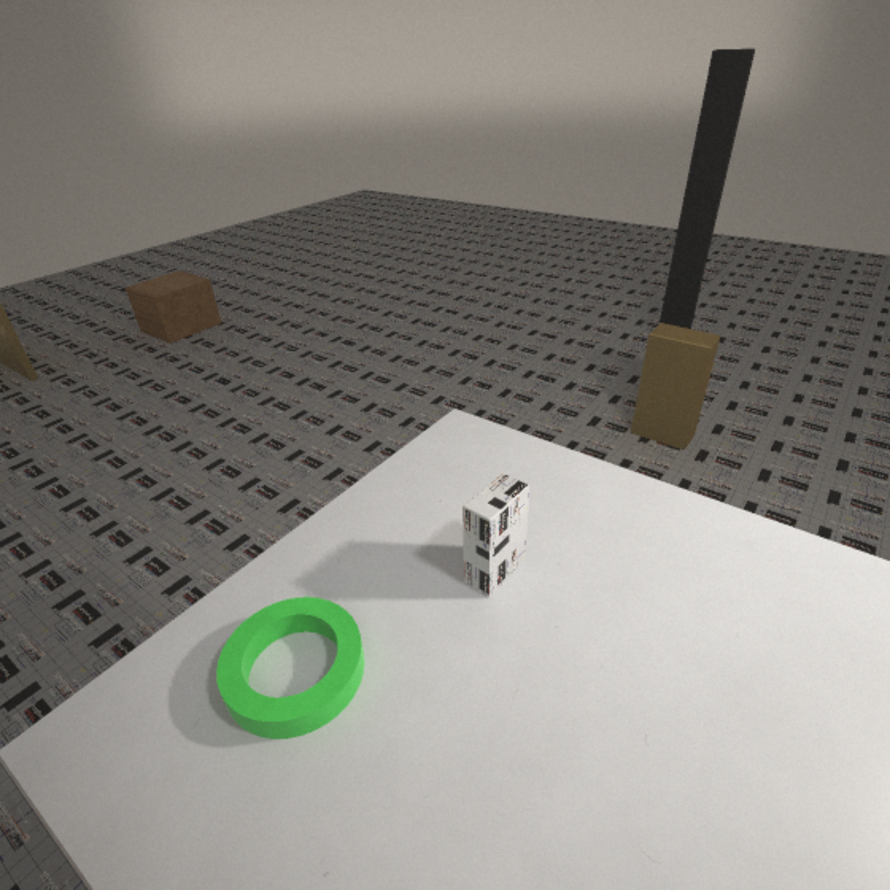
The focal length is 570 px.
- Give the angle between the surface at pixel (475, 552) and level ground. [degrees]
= 90
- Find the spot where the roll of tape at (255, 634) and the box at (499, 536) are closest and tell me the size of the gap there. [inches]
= 4
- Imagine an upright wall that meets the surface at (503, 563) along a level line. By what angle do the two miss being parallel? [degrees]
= 0
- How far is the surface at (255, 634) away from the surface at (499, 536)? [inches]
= 9
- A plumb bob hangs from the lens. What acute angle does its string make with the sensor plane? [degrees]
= 35
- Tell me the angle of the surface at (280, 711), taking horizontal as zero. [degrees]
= 0
